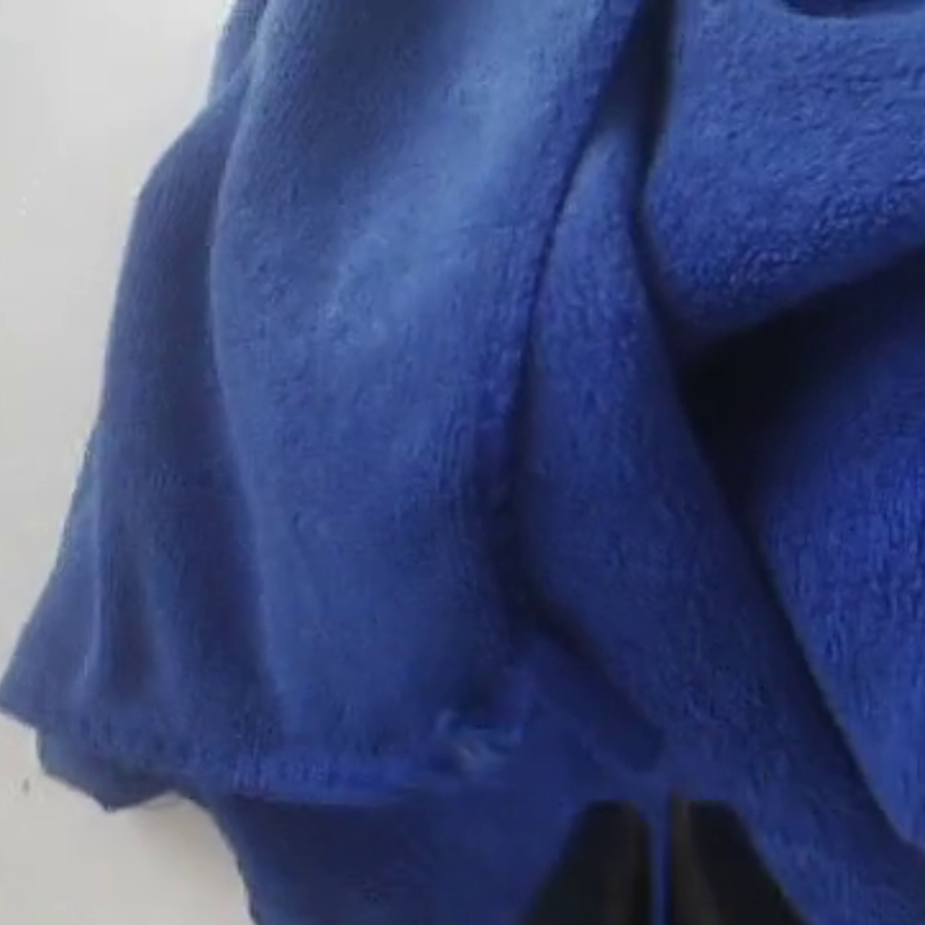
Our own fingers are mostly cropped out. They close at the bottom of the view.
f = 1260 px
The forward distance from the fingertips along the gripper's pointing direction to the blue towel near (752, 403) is 2.2 in.
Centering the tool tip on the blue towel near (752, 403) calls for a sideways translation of 0.5 in to the right.
